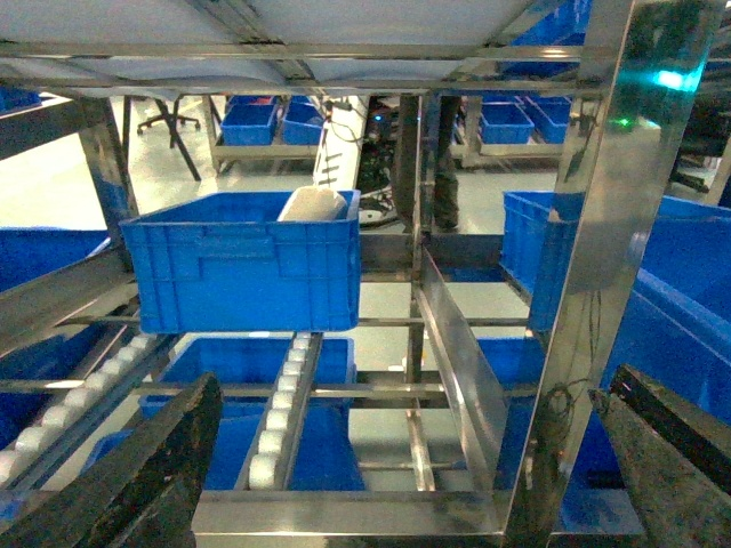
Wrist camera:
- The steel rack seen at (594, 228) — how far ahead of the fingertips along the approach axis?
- 13.6 cm
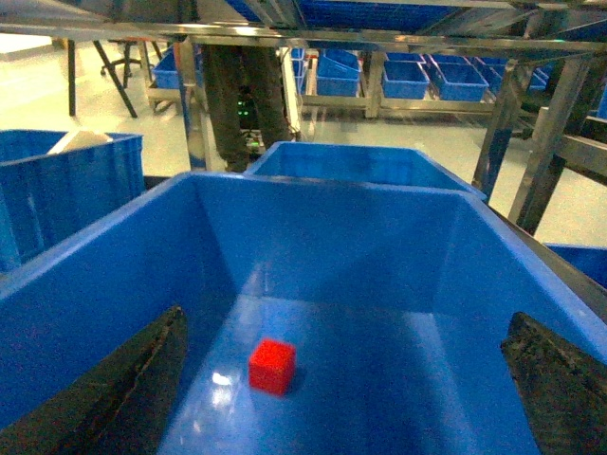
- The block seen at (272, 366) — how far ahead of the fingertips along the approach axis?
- 17.6 cm
